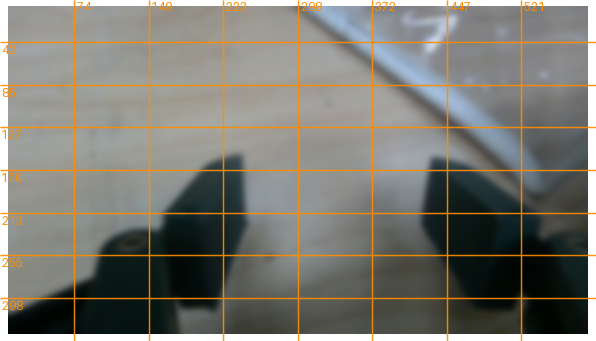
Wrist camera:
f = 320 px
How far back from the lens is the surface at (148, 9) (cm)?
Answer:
16.9 centimeters
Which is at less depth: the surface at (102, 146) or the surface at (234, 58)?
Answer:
The surface at (102, 146)
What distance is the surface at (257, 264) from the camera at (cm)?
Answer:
10.6 centimeters
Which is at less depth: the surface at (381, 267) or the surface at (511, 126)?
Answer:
The surface at (381, 267)
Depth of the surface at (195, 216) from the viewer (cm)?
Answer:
6.8 centimeters
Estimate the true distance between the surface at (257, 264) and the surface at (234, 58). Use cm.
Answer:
9.7 centimeters
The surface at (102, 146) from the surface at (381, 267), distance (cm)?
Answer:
11.5 centimeters
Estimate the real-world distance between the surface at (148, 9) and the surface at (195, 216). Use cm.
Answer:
15.0 centimeters
